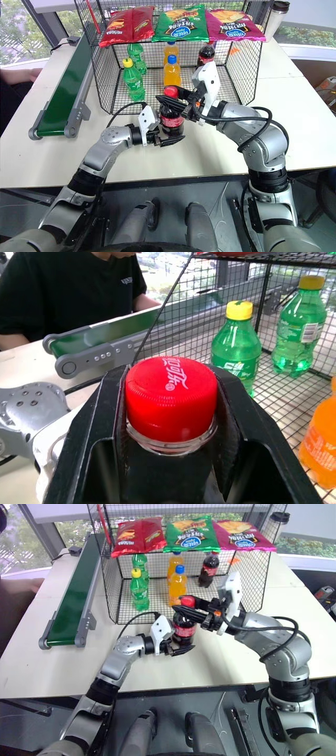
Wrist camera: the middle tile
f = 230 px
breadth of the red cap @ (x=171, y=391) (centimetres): 3
